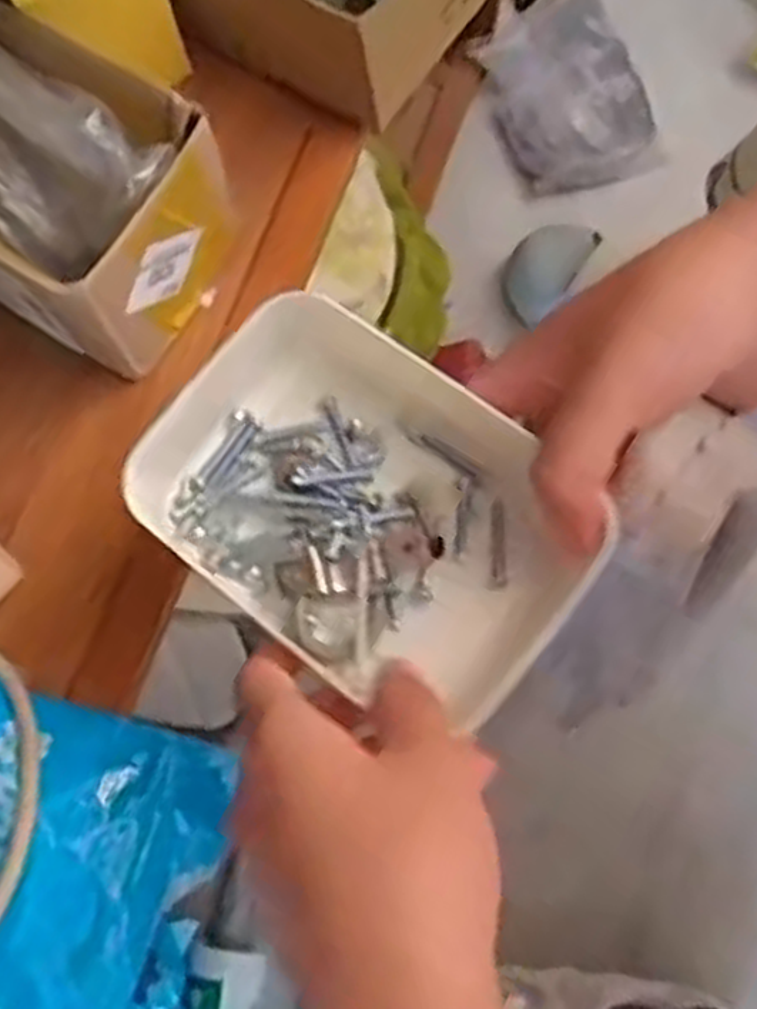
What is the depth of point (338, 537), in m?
0.320
